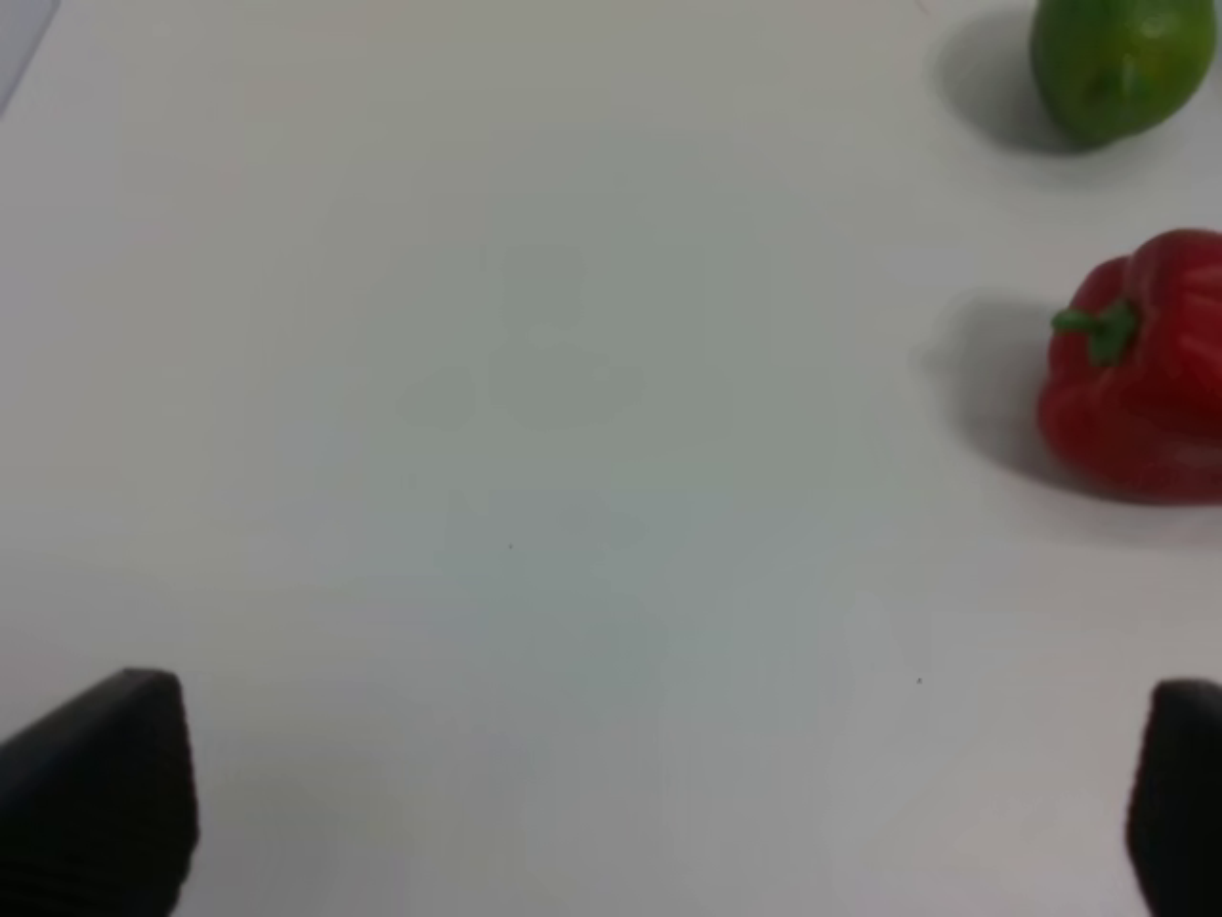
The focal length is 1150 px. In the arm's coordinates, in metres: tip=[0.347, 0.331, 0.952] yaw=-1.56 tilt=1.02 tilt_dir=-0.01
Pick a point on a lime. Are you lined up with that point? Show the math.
Lime: at (1123, 58)
Spot straight below the gripper: below the picture
Error right in the picture ≈ 0.181 m
Error up in the picture ≈ 0.310 m
Picture right, in the arm's axes = (cos(yaw), sin(yaw)) = (cos(-1.56), sin(-1.56)) = (0.011, -1.000)
Picture up, in the arm's axes = (-sin(yaw), cos(yaw)) = (1.000, 0.011)
Move = error right × picture right + error up × picture up = 0.181 × (0.011, -1.000) + 0.310 × (1.000, 0.011) = (0.312, -0.178) m
Goal = tip + move = (0.347, 0.331) + (0.312, -0.178) = (0.659, 0.153) m
Length of the move = √(0.312² + (-0.178)²) = 0.359 m
Lined up (within 0.02 m)? 0.359 ≥ 0.02, so no
